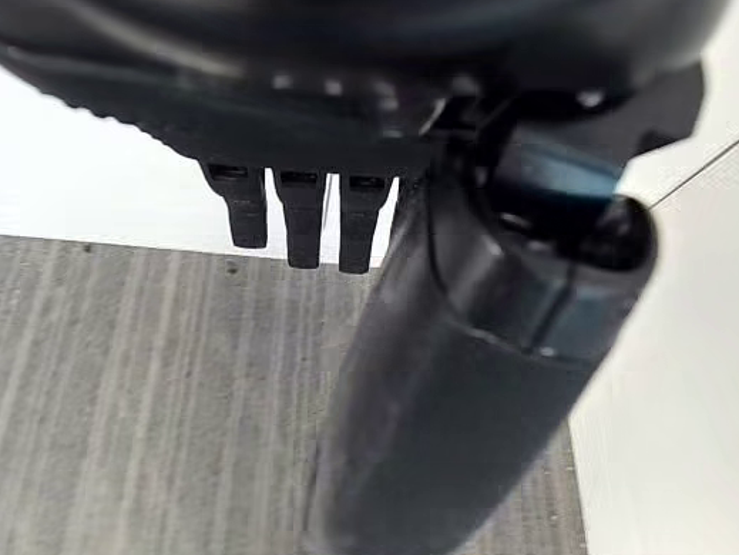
Question: Tell me the distance from the camera to the spot at (308, 296).
Answer: 658 millimeters

Question: Can you tell how far the spot at (294, 550) is from the camera?
Answer: 541 millimeters

Question: does the spot at (37, 439) exceed 300 millimeters in distance from the camera
Answer: Yes

